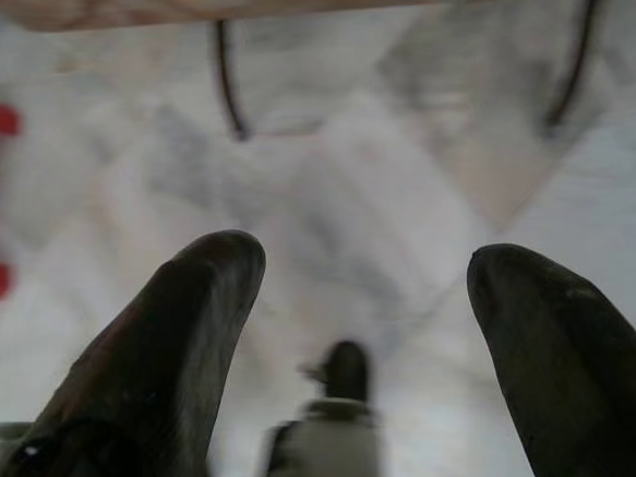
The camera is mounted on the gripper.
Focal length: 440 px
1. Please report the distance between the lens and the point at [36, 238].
79.4 centimetres.
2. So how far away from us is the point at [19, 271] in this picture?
79.0 centimetres.
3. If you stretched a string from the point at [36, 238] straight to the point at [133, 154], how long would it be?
23.7 centimetres.
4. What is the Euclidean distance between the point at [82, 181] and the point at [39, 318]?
24.9 centimetres.
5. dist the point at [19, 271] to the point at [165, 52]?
47.1 centimetres.
